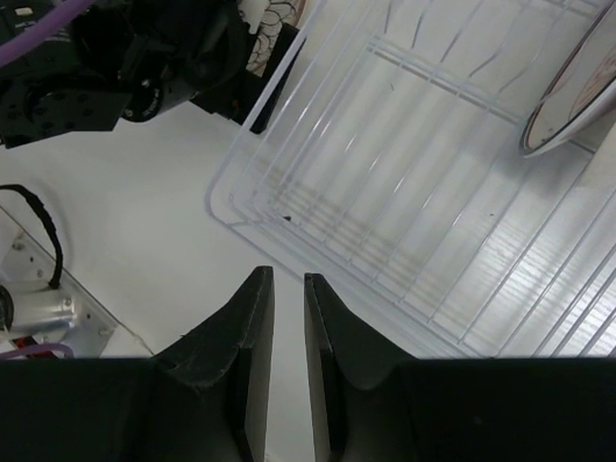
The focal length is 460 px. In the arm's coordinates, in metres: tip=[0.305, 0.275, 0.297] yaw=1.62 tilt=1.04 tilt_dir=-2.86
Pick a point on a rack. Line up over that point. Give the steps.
Rack: pixel (387, 183)
Spot straight below the gripper: (406, 280)
Error right in the picture ≈ -0.014 m
Error up in the picture ≈ 0.094 m
Picture right, in the arm's axes = (cos(yaw), sin(yaw)) = (cos(1.62), sin(1.62)) = (-0.049, 0.999)
Picture up, in the arm's axes = (-sin(yaw), cos(yaw)) = (-0.999, -0.049)
Move = error right · picture right + error up · picture up = -0.014 · (-0.049, 0.999) + 0.094 · (-0.999, -0.049) = (-0.093, -0.019) m
Target = tip + move = (0.305, 0.275) + (-0.093, -0.019) = (0.212, 0.256) m
Distance to move = √((-0.093)² + (-0.019)²) = 0.095 m
Lined up before moving (within 0.02 m)? 0.095 ≥ 0.02, so no
